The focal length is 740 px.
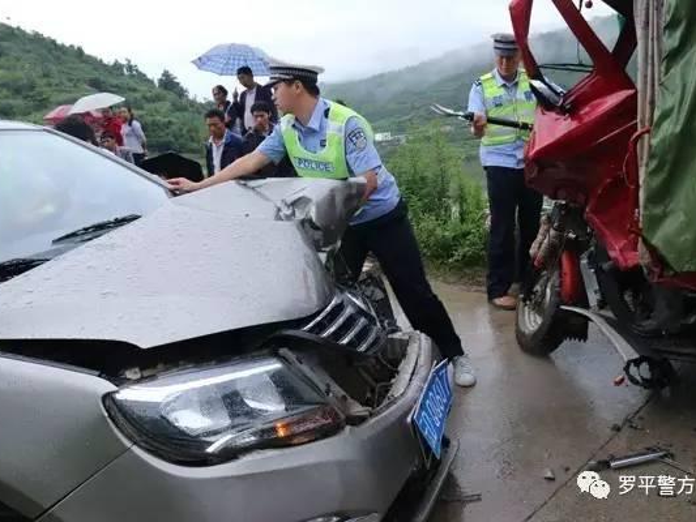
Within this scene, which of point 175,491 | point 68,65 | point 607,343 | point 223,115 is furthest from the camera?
point 68,65

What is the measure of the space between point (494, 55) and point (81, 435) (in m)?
4.14

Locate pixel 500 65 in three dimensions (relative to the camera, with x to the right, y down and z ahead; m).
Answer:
(1.00, -1.28, 4.90)

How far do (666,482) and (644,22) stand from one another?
1.75 m

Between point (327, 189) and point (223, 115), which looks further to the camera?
point (223, 115)

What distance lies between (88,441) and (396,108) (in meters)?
10.5

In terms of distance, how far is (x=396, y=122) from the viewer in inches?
375

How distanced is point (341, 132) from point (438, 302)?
3.30ft

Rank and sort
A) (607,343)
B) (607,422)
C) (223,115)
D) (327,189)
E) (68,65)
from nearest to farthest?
1. (327,189)
2. (607,422)
3. (607,343)
4. (223,115)
5. (68,65)

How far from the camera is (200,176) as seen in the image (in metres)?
3.59

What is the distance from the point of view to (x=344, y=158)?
11.6ft

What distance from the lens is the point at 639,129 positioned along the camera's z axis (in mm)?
2891

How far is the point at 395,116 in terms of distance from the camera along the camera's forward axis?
10589mm

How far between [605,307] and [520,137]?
5.28 feet

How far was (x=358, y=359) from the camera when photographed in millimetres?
2181

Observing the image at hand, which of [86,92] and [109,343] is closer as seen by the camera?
[109,343]

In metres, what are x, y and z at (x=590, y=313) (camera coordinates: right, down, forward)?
(1.17, 0.25, 3.61)

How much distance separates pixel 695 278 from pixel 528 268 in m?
1.79

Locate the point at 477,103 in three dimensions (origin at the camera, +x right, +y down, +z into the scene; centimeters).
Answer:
(86, -105, 497)

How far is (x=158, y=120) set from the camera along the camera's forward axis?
116 ft

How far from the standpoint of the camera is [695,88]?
2.55 m

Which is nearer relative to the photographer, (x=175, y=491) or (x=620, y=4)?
(x=175, y=491)

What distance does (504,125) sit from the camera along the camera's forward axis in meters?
4.63
